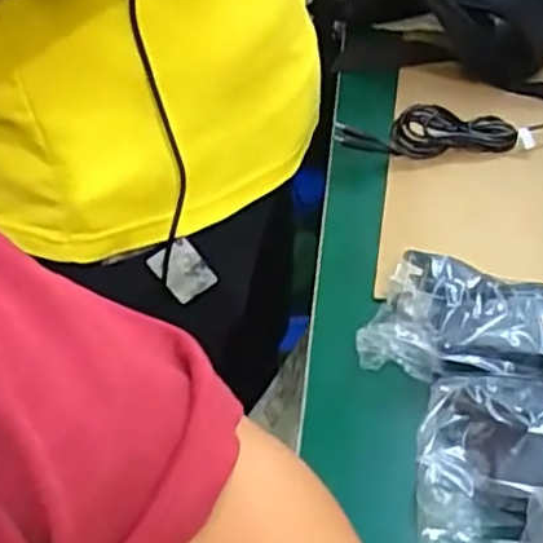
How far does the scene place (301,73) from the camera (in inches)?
21.31

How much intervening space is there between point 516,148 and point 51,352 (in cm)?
41.6

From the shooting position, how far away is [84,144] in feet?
1.52

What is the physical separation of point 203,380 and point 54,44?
226 millimetres

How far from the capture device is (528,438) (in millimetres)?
325

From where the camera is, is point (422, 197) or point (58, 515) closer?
point (58, 515)

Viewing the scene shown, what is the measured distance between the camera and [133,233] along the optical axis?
499mm

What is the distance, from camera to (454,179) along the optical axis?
1.824 ft

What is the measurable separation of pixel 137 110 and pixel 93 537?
266mm

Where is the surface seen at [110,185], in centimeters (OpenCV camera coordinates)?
(-9.5, -5.3, 47.5)

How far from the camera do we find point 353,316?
2.155 ft

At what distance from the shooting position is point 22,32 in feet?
1.41

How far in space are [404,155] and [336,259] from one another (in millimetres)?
111

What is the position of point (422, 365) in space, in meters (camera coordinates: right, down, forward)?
(0.081, 0.050, 0.401)

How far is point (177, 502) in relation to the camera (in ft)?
0.93

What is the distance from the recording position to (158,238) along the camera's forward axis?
50.6cm

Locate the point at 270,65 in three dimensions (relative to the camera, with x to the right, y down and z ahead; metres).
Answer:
(0.001, -0.139, 0.508)

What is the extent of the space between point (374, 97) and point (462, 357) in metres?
0.38

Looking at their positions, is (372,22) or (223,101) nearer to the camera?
(223,101)

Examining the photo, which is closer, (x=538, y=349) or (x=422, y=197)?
(x=538, y=349)

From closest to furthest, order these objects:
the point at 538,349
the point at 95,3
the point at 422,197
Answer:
the point at 538,349 < the point at 95,3 < the point at 422,197

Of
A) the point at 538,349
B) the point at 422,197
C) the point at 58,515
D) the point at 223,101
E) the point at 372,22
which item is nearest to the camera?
the point at 58,515
